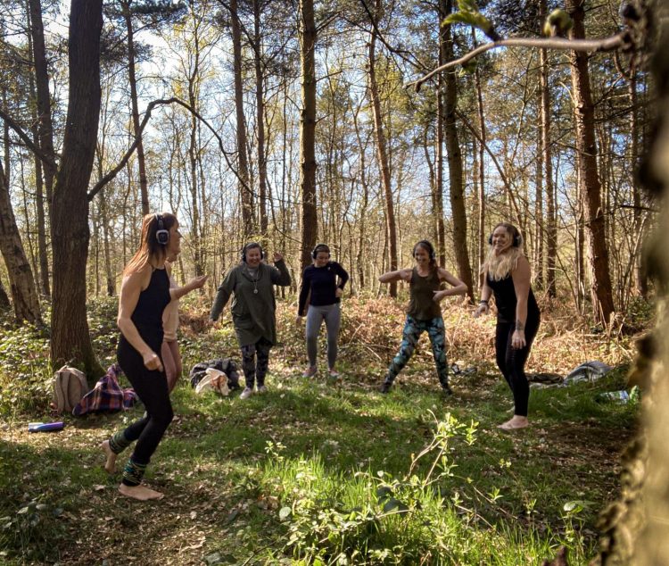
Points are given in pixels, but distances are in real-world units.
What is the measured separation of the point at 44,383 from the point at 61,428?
1.09 meters

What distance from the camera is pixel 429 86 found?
567 inches

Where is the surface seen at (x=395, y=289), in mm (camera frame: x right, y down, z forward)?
(1921, 210, 14258)

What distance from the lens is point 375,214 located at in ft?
75.4

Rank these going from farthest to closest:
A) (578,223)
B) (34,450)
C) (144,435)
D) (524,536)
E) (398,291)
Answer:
(398,291) > (578,223) > (34,450) > (144,435) > (524,536)

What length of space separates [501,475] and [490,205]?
32.1 ft

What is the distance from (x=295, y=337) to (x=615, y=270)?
6442 mm

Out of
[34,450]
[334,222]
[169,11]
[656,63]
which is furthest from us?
[334,222]

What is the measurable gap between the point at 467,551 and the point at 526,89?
50.1ft

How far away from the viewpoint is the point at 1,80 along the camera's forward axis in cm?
1222

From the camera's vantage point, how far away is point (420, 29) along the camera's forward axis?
12891mm

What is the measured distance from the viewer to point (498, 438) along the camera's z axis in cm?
469

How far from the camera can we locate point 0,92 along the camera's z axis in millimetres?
13047

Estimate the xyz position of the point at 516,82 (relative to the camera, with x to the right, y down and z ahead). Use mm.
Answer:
(6037, -6628, 15008)

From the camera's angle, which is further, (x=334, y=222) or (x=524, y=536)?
(x=334, y=222)

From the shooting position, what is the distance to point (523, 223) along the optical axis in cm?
974

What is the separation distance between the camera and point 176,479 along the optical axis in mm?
3924

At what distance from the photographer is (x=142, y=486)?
364 centimetres

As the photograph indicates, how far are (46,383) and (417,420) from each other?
194 inches

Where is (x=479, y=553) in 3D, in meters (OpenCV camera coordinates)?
(0.75, 1.40, 2.35)

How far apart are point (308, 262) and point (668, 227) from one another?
364 inches

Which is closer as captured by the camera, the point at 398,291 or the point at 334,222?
the point at 398,291
